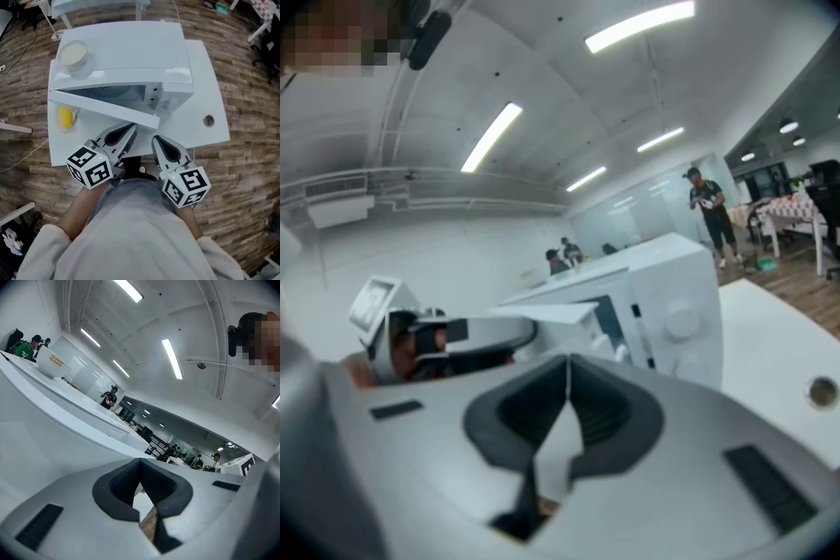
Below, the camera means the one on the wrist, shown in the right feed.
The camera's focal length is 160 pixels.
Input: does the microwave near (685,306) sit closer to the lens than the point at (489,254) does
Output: Yes.
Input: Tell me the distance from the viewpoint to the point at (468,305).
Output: 287.5 centimetres.
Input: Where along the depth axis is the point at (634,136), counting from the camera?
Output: 344.0 centimetres.
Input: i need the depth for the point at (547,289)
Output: 31.7 centimetres.
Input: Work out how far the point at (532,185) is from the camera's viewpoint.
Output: 463.4 centimetres.
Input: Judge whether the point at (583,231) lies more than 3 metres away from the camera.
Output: Yes.
